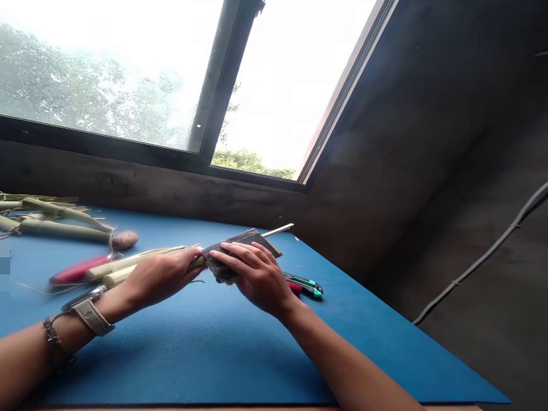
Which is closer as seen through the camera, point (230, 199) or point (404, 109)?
point (230, 199)

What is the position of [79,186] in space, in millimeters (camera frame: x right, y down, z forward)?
(-667, -93, 541)

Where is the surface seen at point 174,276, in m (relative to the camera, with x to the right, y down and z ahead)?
(-0.118, 0.115, 0.215)

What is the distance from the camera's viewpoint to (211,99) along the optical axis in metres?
0.630

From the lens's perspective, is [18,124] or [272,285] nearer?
[272,285]

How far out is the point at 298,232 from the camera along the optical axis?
0.920 metres

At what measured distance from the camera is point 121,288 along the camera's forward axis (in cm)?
18.9

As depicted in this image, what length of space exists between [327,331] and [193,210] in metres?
0.636

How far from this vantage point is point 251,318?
29.6cm

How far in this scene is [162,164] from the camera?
633 millimetres

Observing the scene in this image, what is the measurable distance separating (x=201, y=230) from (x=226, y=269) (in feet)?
1.898

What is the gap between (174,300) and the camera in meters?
0.275

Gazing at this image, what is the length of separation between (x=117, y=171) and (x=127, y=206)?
17.3 cm

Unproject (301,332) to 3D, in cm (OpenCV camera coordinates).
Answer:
(3.0, 19.8, 24.6)

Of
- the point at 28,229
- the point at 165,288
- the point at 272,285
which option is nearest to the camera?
the point at 165,288

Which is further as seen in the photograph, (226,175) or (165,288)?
(226,175)

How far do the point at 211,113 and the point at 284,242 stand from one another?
63.5 cm

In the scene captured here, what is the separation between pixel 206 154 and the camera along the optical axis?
680 millimetres

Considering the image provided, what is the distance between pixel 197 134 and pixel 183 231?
1.621 ft

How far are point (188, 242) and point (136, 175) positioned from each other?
1.339 feet

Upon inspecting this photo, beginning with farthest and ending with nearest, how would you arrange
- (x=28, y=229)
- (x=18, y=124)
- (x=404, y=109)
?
(x=404, y=109)
(x=18, y=124)
(x=28, y=229)

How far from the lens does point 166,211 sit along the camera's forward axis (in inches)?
27.51

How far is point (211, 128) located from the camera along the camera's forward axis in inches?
25.92
